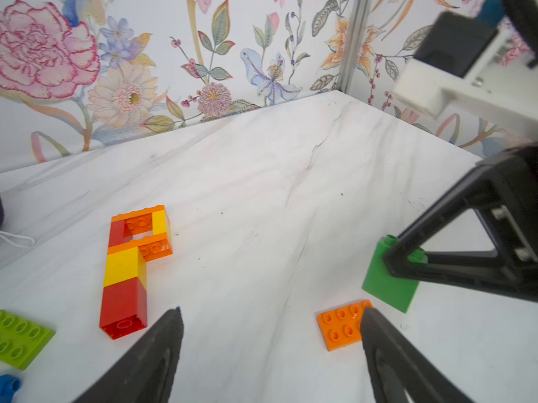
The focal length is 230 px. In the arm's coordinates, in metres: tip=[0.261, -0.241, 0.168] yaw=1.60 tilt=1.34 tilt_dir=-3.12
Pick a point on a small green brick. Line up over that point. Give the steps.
Small green brick: at (10, 337)
Going straight down, the gripper lands: below the picture
Offset right in the picture ~ -0.238 m
Offset up in the picture ~ 0.043 m
Picture right, in the arm's axes = (cos(yaw), sin(yaw)) = (cos(1.60), sin(1.60)) = (-0.029, 1.000)
Picture up, in the arm's axes = (-sin(yaw), cos(yaw)) = (-1.000, -0.029)
Move = offset right * picture right + offset up * picture up = -0.238 * (-0.029, 1.000) + 0.043 * (-1.000, -0.029) = (-0.036, -0.239) m
Target = tip + move = (0.261, -0.241) + (-0.036, -0.239) = (0.225, -0.480) m
Distance to move = sqrt((-0.036)**2 + (-0.239)**2) = 0.242 m
Already lined up (within 0.02 m)? 0.242 >= 0.02, so no
